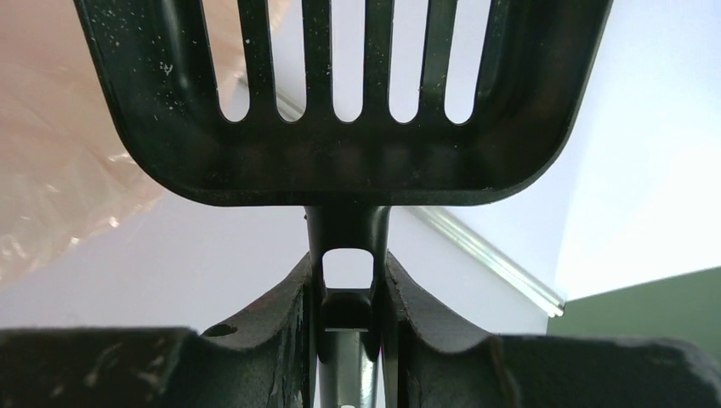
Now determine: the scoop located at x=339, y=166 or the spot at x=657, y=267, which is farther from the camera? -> the spot at x=657, y=267
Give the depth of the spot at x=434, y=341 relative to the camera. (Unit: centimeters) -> ~6.6 centimeters
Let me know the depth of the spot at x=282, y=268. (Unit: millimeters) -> ~608 millimeters
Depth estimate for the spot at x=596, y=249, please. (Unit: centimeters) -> ~66.2 centimeters
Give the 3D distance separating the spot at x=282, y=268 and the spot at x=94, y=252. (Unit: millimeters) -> ~264 millimeters
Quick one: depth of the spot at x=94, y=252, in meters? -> ~0.503 meters
